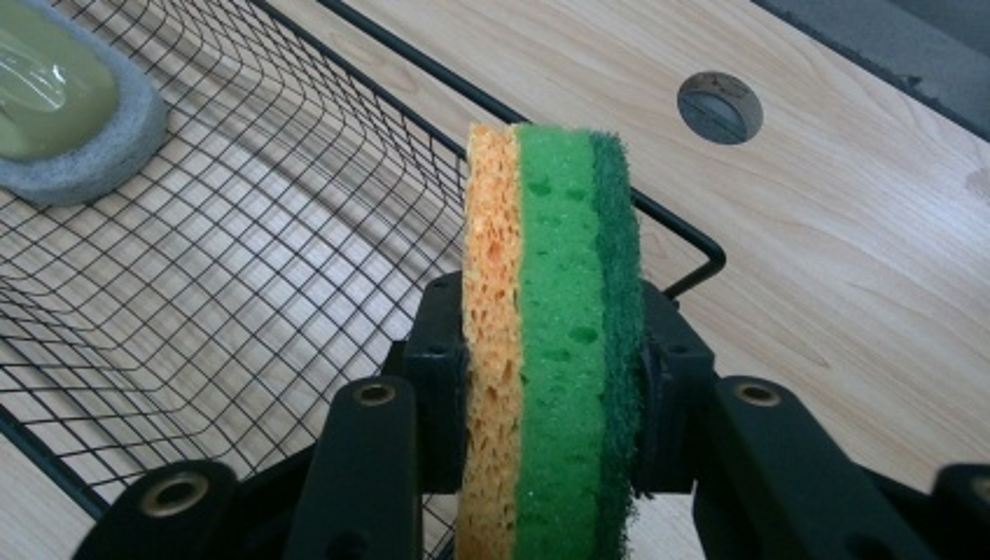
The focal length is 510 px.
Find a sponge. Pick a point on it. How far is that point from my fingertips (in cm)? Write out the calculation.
Where the fingertips would meet: pixel (534, 309), depth ~ 11.2 cm
Sponge: pixel (552, 239), depth ~ 7.6 cm
Ahead = object depth - fingertip depth = 7.6 - 11.2 = -3.6 cm
Right of the fingertips ~ 0.0 cm
Down from the fingertips ~ -1.3 cm
Total distance = sqrt(ahead**2 + right**2 + down**2) = sqrt((-3.6)**2 + 0.0**2 + (-1.3)**2) = 3.8 cm
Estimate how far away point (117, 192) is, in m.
0.237
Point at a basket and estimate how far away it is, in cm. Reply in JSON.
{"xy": [211, 292], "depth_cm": 22.5}
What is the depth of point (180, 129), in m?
0.251
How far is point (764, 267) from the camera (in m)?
0.255
